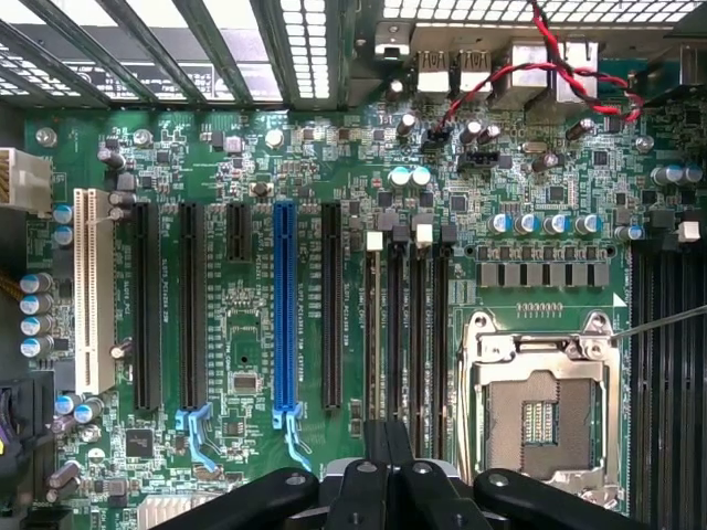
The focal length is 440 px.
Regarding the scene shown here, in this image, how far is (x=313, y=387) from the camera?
19.9cm

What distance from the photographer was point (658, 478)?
20.2 centimetres

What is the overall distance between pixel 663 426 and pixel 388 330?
0.452 ft

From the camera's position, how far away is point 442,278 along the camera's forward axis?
0.647 feet

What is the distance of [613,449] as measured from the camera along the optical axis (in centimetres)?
20.2

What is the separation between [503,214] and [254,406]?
14.1 centimetres

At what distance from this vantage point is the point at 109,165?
18.8 cm

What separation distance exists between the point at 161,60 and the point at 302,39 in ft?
0.178

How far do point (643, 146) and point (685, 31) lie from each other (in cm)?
4.9

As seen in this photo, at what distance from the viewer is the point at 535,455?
0.657 ft

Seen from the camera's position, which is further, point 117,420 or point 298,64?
point 117,420

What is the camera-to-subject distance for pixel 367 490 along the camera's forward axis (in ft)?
0.292

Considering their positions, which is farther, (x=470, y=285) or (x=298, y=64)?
(x=470, y=285)

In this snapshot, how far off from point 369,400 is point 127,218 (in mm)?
135

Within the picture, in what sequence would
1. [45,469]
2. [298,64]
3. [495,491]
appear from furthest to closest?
1. [45,469]
2. [298,64]
3. [495,491]

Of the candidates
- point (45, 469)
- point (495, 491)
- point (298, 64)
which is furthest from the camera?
point (45, 469)

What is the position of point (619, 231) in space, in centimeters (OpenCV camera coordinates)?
(12.5, -1.8, 20.2)

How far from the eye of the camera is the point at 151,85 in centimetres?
18.9

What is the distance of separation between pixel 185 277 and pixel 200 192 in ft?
0.127

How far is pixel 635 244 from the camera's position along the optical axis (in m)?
0.200

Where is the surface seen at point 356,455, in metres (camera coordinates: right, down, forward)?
(0.002, 0.085, 0.199)

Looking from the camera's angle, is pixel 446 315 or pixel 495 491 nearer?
pixel 495 491

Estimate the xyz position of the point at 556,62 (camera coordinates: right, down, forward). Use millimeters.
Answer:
(45, -46, 95)
